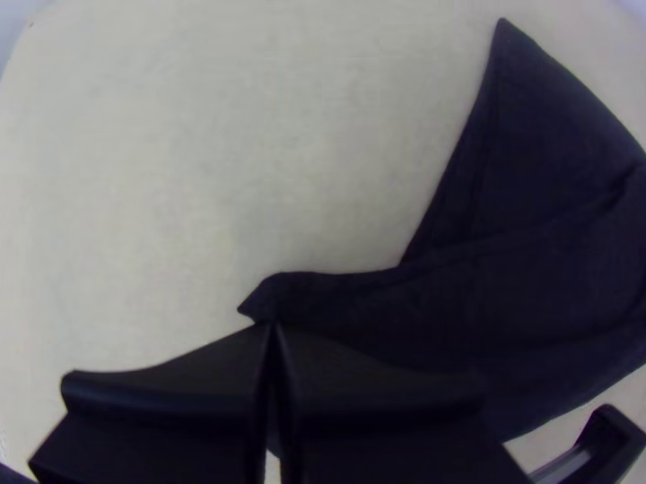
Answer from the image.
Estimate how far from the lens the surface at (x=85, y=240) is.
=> approximately 13.8 cm
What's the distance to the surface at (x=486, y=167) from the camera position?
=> approximately 13.7 cm
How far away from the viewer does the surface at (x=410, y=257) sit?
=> approximately 13.4 cm
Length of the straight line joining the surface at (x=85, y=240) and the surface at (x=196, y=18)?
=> approximately 15.8 cm
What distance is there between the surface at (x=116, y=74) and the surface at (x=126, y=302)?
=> approximately 14.9 cm
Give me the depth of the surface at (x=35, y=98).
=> approximately 15.0 cm
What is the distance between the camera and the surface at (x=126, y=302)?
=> approximately 13.5 cm
